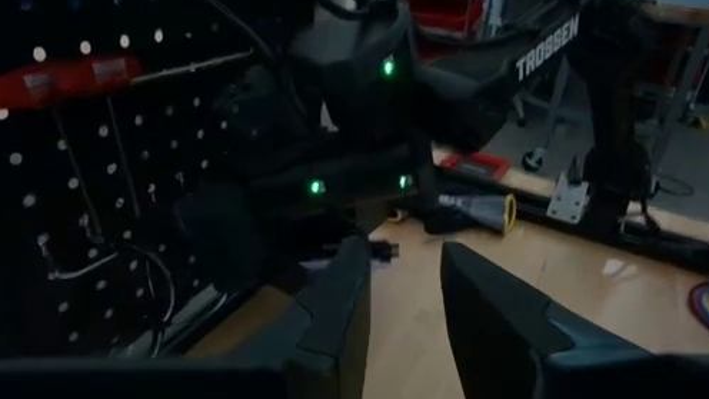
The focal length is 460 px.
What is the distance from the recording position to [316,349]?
0.198ft

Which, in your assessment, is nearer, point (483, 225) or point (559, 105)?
point (483, 225)

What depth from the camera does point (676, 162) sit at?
289.5 cm

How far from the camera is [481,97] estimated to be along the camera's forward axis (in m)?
0.323

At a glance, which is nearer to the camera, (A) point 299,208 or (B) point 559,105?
(A) point 299,208

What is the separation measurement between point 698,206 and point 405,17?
9.123 feet

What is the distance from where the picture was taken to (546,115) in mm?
3303

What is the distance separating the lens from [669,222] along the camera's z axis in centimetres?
73.8

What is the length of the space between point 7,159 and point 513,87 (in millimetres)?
367

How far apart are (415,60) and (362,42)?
0.049m

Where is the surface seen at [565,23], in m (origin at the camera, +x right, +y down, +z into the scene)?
(0.187, -0.155, 0.397)

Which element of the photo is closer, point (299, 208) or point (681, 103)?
point (299, 208)

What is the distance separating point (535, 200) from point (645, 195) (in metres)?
0.167

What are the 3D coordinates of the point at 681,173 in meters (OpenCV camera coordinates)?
(1.998, -0.157, 2.744)

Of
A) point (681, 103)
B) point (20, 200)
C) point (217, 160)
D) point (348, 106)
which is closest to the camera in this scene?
point (348, 106)

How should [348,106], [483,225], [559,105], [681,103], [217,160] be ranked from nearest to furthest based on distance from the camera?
[348,106]
[217,160]
[483,225]
[681,103]
[559,105]

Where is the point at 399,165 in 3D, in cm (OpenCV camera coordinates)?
(3.1, -2.3, 31.1)

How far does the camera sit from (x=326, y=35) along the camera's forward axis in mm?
274

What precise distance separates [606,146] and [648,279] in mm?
196

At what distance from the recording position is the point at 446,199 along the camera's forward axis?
29.65 inches

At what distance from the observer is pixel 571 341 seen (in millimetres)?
62

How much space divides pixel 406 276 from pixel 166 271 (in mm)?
304

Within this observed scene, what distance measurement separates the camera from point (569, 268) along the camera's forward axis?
65.1 cm
